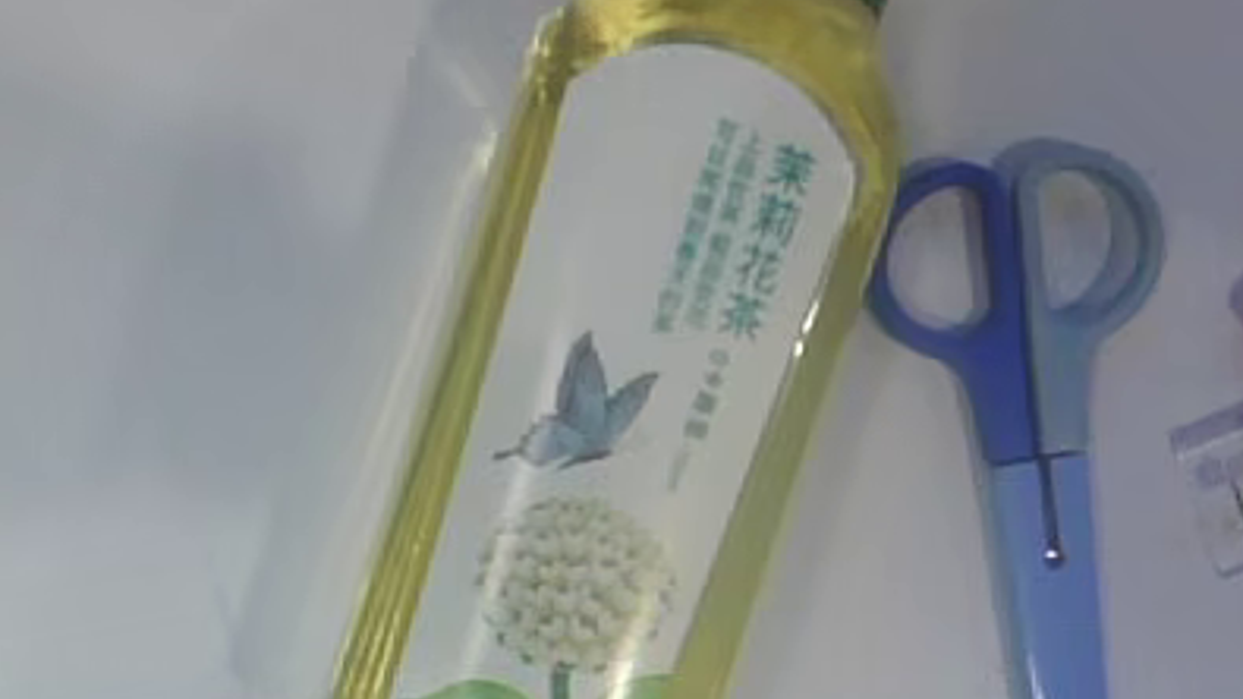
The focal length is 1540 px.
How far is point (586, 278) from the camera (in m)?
0.22
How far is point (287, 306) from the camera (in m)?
0.28
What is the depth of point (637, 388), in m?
0.22
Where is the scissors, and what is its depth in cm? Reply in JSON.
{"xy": [1018, 357], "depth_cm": 28.0}
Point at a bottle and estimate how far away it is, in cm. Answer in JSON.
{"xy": [690, 187], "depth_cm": 21.8}
